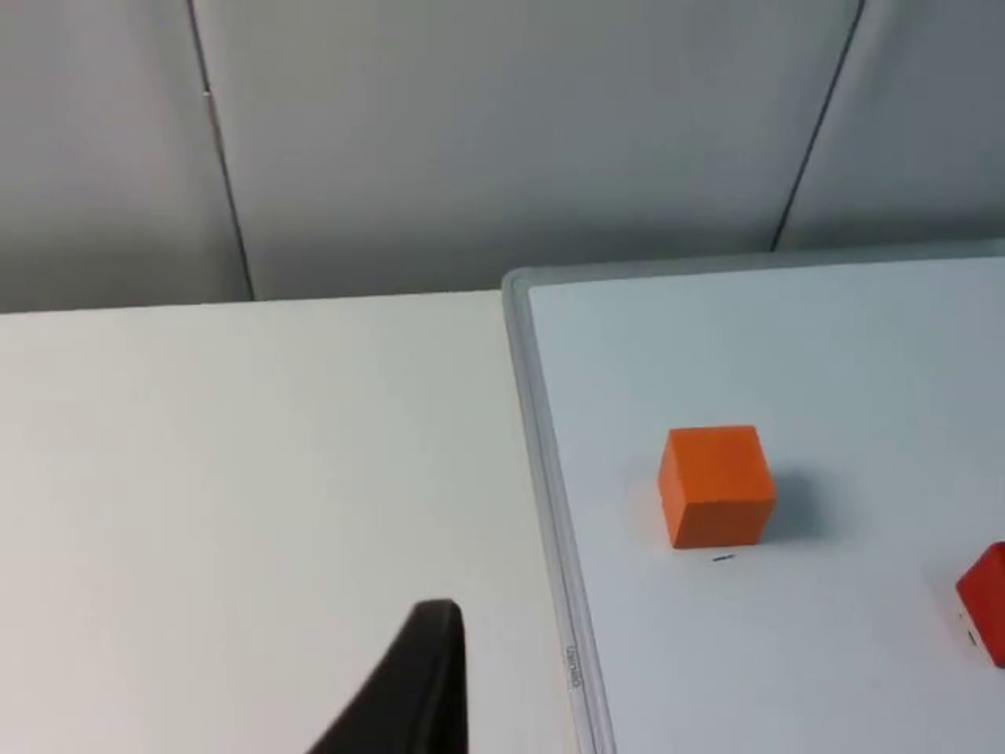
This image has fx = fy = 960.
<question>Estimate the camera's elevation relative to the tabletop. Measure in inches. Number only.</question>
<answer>19.2</answer>
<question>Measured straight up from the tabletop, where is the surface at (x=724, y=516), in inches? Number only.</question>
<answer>1.8</answer>
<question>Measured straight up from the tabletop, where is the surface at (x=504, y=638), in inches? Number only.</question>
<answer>0.0</answer>
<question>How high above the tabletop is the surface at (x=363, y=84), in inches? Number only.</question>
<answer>5.5</answer>
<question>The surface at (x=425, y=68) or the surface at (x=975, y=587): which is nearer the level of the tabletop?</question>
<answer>surface at (x=975, y=587)</answer>
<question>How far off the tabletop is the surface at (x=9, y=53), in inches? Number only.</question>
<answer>6.5</answer>
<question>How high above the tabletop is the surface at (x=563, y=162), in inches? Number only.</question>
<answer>3.0</answer>
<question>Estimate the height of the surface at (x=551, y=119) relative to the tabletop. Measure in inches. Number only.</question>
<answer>4.4</answer>
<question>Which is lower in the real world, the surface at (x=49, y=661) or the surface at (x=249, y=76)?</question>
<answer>surface at (x=49, y=661)</answer>
